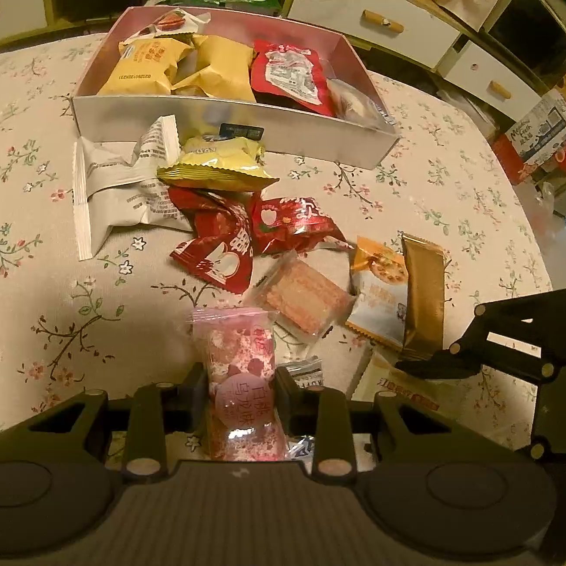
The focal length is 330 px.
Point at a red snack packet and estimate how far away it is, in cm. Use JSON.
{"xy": [219, 256], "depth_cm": 17.3}
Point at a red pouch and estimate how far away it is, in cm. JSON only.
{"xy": [287, 69], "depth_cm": 23.2}
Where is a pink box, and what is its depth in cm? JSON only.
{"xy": [110, 116], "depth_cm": 19.0}
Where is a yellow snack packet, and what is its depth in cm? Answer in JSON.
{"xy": [211, 162], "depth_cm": 16.3}
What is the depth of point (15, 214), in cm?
17.7
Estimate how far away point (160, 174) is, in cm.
16.2
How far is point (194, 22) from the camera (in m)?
0.23
